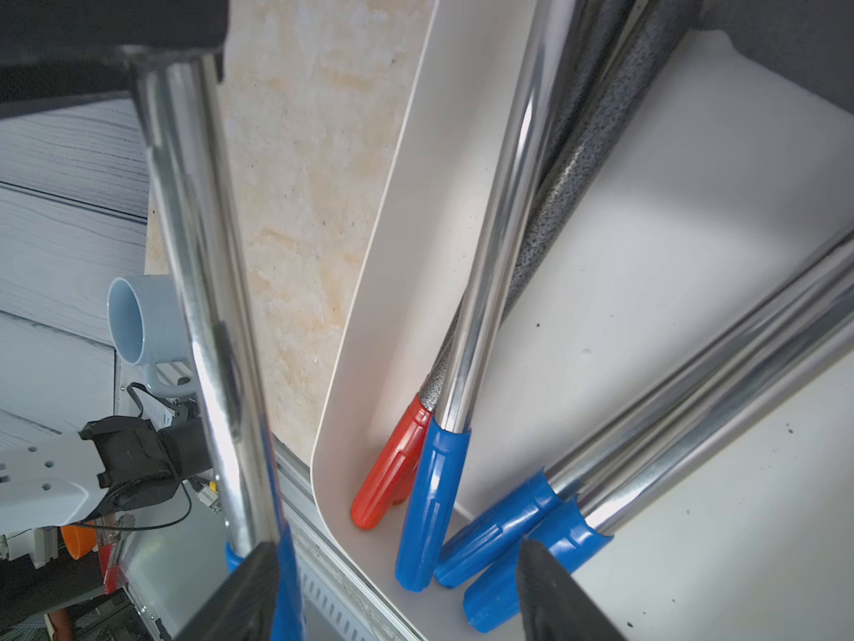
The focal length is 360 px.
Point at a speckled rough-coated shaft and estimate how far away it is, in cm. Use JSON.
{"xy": [666, 21], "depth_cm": 15.5}
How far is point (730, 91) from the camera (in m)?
0.171
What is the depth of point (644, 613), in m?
0.226
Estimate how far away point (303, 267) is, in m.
0.362
